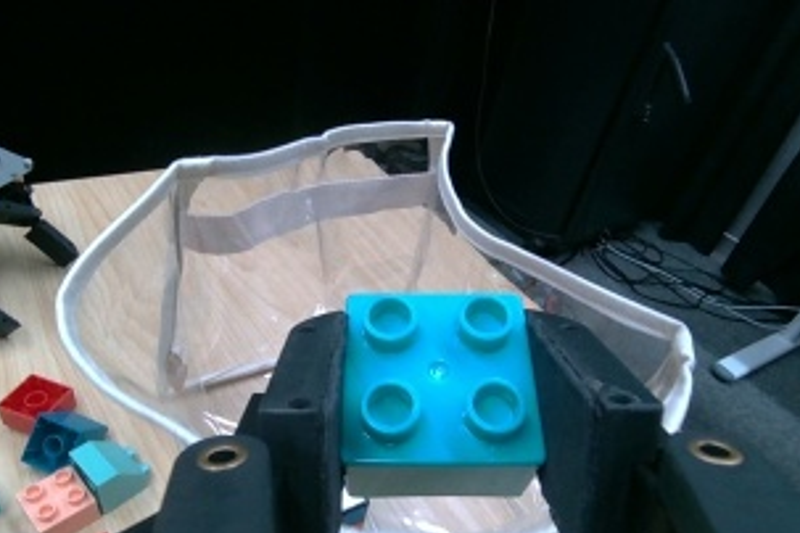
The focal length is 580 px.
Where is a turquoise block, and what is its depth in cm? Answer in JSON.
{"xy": [439, 410], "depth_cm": 9.4}
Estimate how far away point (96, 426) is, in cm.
36.7
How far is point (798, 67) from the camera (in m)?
1.72
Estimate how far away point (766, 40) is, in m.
1.68
